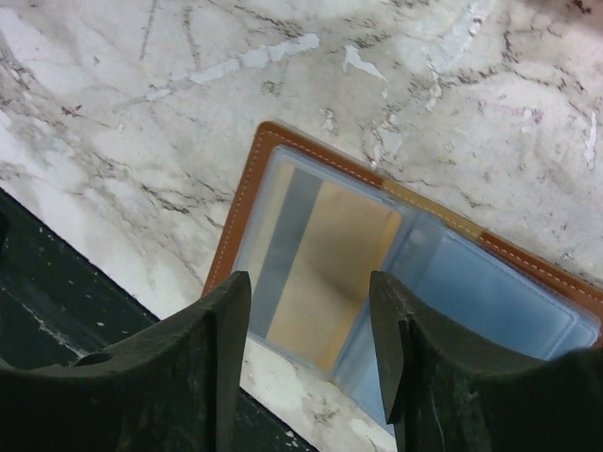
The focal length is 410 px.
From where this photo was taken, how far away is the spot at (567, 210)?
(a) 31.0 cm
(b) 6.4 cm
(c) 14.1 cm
c
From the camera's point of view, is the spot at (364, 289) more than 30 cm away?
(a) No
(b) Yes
a
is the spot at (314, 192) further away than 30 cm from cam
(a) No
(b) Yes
a
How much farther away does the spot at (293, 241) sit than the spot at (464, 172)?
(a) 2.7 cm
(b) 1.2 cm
a
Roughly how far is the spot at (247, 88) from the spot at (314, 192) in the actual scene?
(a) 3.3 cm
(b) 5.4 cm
b
